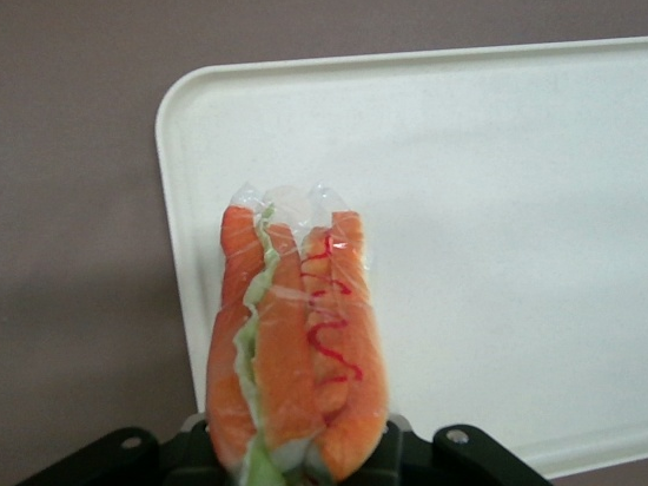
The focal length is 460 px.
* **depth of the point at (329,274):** 124 mm
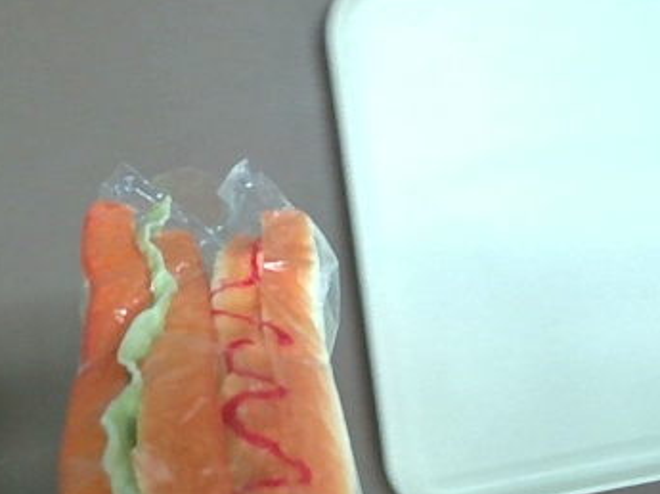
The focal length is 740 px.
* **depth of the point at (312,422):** 106 mm
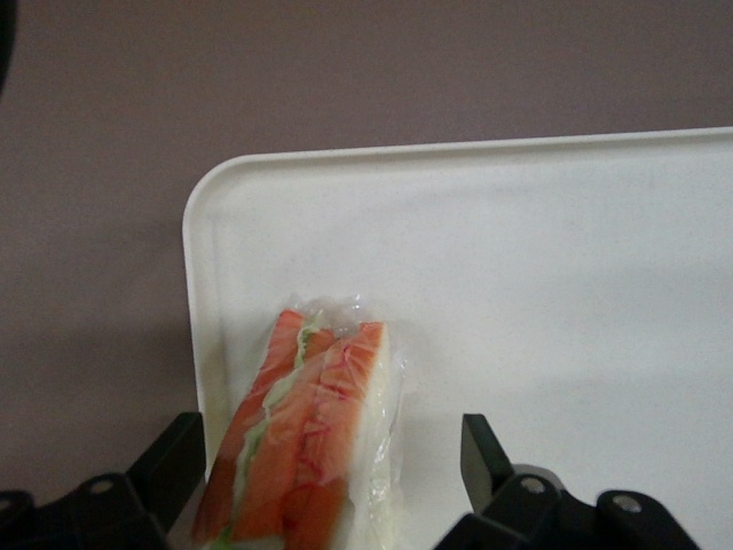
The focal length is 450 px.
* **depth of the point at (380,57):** 218 mm
